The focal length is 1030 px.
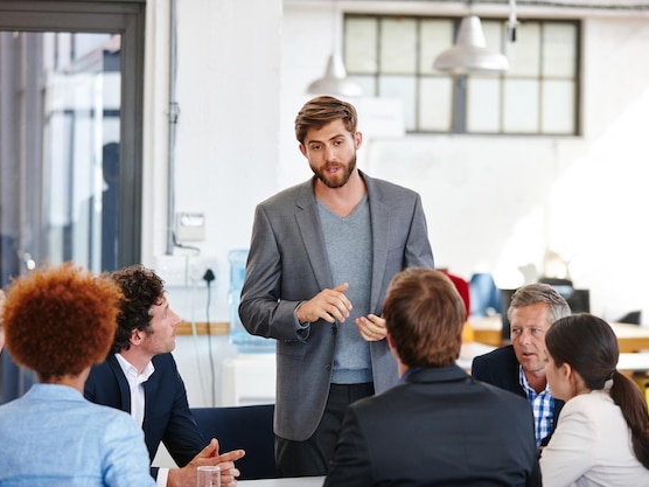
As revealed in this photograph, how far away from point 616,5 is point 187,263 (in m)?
7.16

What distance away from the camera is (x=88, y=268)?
4951mm

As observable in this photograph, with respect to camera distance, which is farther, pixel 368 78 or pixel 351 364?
pixel 368 78

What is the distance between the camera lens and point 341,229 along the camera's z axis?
305cm

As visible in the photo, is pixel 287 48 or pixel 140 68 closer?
pixel 140 68

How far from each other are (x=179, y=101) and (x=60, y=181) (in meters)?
0.78

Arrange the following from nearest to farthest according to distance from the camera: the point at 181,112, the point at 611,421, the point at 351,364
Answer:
the point at 611,421, the point at 351,364, the point at 181,112

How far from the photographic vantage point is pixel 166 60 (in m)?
4.67

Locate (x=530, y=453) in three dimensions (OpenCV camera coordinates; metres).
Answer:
(0.39, 0.40, 1.96)

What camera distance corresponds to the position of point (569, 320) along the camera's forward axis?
2.55 m

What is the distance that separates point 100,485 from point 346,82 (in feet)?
23.7

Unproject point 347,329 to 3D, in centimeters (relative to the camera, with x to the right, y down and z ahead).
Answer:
(7, 25, 300)

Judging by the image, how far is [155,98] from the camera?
467cm

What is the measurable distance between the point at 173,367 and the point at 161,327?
240 mm

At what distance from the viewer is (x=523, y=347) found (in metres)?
3.01

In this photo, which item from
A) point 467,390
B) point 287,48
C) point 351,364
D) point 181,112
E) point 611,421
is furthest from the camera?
point 287,48

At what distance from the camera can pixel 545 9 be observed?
10.3 meters

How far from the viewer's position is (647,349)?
7.02m

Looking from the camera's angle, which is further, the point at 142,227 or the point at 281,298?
the point at 142,227

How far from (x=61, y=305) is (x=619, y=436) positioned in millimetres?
1310

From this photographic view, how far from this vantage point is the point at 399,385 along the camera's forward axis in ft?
6.28

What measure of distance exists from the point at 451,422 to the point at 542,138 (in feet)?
29.3

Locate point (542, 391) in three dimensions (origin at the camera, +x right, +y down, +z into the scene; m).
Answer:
(0.64, 0.44, 3.05)
